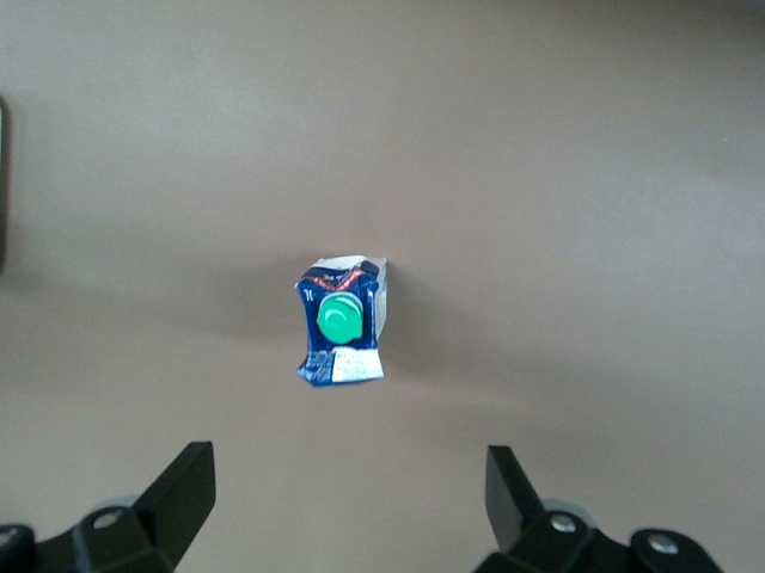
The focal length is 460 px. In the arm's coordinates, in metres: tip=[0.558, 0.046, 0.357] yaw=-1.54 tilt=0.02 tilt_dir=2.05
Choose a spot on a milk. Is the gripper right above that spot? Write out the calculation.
Milk: at (342, 324)
Going straight down, the gripper lands at: (372, 344)
Error right in the image ≈ -0.020 m
Error up in the image ≈ 0.017 m
Image right, in the arm's axes = (cos(yaw), sin(yaw)) = (cos(-1.54), sin(-1.54)) = (0.031, -1.000)
Image up, in the arm's axes = (-sin(yaw), cos(yaw)) = (1.000, 0.031)
Move = error right * image right + error up * image up = -0.020 * (0.031, -1.000) + 0.017 * (1.000, 0.031) = (0.016, 0.021) m
Goal = tip + move = (0.558, 0.046) + (0.016, 0.021) = (0.574, 0.067) m
Distance to move = sqrt(0.016^2 + 0.021^2) = 0.026 m
Lined up (within 0.02 m)? 0.026 >= 0.02, so no
